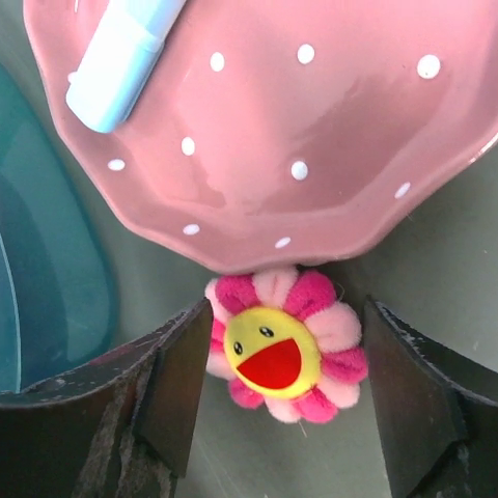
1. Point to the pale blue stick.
<121, 52>
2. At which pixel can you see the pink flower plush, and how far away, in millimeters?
<281, 358>, 151 mm
